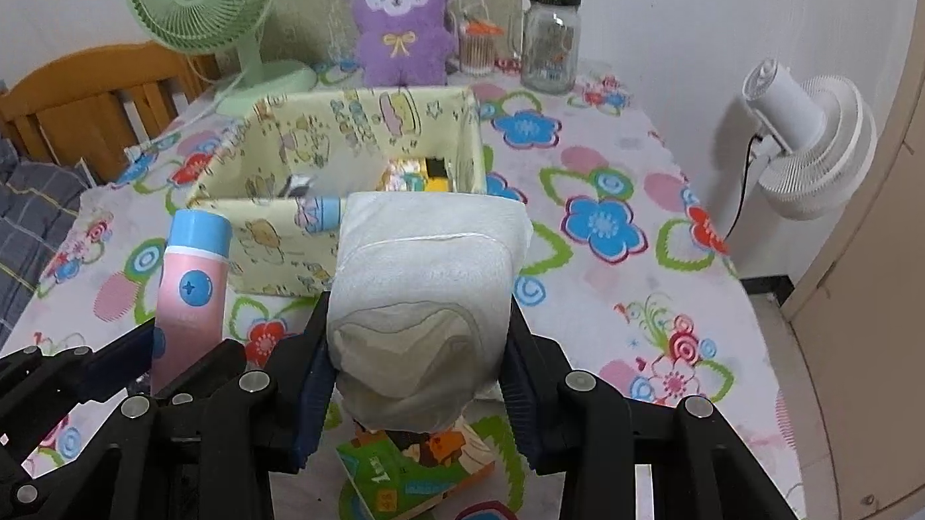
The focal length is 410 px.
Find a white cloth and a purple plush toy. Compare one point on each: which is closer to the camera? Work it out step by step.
White cloth: pixel (428, 265), depth ~ 10.3 cm
Purple plush toy: pixel (406, 44), depth ~ 52.2 cm
Compare the depths: 10.3 < 52.2
Answer: white cloth
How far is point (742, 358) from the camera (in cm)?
21.7
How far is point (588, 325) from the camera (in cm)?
26.3
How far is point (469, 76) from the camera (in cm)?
58.7
